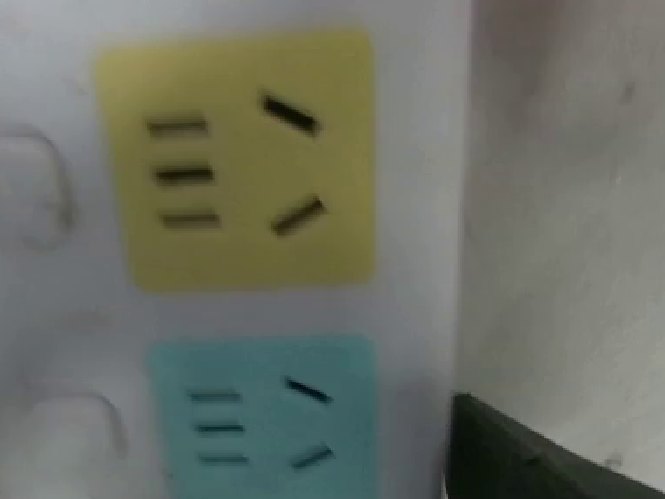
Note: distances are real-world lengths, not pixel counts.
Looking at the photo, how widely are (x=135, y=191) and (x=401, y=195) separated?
0.035m

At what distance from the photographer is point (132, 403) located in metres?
0.112

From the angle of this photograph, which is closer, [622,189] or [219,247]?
[219,247]

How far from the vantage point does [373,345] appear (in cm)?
10.9

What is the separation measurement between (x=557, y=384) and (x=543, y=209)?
1.46 inches

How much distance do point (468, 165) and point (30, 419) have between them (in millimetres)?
82

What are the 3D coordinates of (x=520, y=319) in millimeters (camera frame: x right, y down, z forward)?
(34, 13, 144)

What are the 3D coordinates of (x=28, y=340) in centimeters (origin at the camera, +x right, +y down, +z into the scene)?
(-4.5, 1.3, 10.7)

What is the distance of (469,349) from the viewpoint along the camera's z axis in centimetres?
14.6

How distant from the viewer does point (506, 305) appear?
14.3cm

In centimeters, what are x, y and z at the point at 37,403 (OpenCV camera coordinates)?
(-4.6, 2.4, 11.2)

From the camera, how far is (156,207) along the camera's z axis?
9.9 cm

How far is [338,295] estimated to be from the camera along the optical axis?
10.6cm

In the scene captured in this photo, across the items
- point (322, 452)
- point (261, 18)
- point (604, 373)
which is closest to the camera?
point (261, 18)

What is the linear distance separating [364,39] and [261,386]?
0.050m

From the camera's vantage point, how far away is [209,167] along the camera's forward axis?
0.319 ft

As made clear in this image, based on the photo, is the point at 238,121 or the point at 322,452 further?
the point at 322,452

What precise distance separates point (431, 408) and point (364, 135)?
0.044 m

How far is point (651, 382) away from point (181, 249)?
0.323ft

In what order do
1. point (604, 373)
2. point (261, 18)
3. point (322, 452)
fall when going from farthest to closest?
1. point (604, 373)
2. point (322, 452)
3. point (261, 18)

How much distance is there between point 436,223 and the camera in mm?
105

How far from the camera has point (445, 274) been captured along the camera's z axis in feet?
0.361

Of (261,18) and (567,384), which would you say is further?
(567,384)
